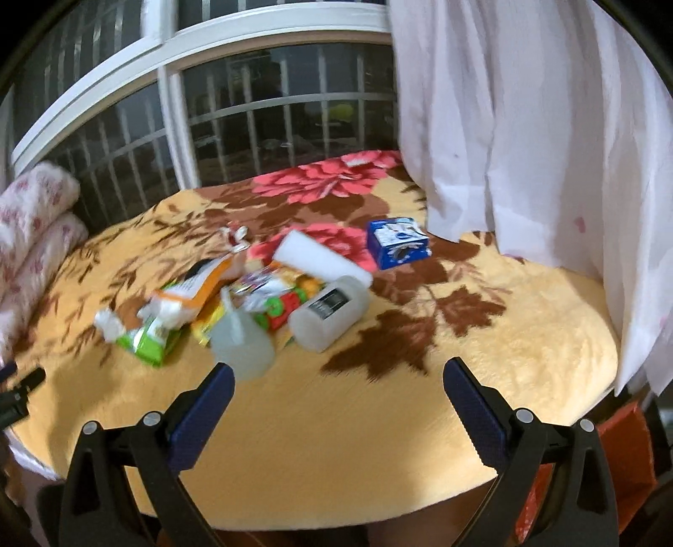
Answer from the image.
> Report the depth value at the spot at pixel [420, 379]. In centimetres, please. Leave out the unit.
20.0
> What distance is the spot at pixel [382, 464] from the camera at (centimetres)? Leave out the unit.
15.1
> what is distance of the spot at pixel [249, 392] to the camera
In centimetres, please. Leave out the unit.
20.4
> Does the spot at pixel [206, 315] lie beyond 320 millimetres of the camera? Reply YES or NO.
NO
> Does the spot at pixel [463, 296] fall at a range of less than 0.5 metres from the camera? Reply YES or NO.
YES
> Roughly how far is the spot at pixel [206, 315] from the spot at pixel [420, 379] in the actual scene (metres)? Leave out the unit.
0.218
